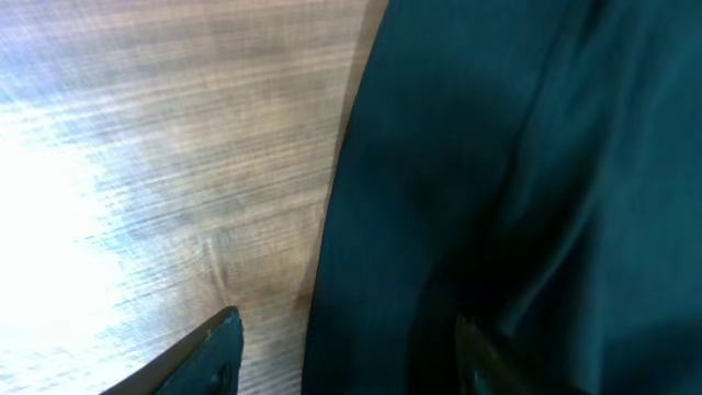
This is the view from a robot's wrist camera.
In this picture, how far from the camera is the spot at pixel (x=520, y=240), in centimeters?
Approximately 14.4 centimeters
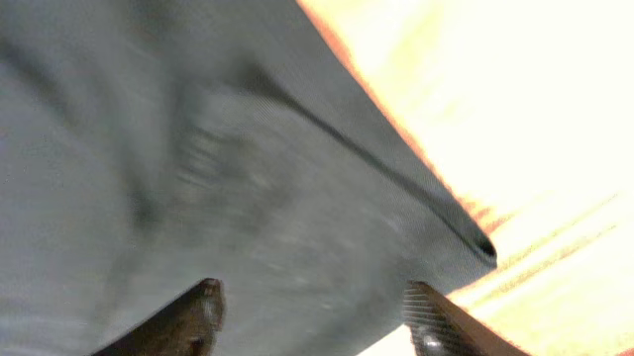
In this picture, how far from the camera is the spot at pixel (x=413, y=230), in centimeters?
Approximately 16.0 centimeters
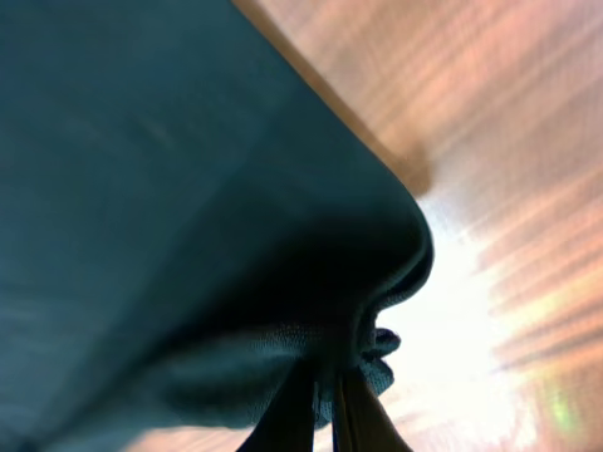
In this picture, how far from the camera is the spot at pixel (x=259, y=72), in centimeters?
Approximately 11.1 centimeters
